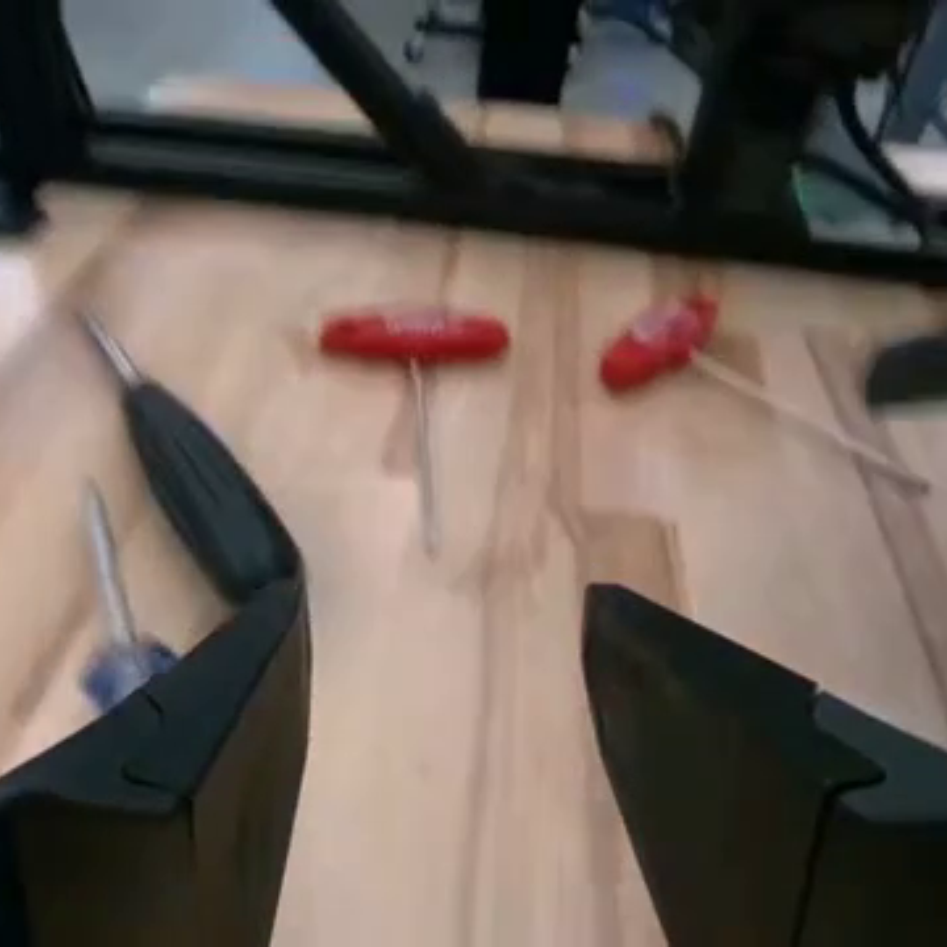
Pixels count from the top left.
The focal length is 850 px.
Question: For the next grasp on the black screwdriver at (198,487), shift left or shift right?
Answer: Left.

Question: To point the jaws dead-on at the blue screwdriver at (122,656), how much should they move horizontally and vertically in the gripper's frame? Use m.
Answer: Left by 0.075 m, then down by 0.063 m.

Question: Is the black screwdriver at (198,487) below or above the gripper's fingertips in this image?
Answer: Above.

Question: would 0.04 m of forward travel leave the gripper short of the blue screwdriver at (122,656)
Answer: Yes.

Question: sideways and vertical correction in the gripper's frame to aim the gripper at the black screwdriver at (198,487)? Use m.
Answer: Left by 0.063 m, then down by 0.036 m.

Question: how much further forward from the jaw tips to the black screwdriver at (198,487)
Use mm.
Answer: 141 mm.

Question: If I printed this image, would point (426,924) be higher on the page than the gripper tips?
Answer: No.

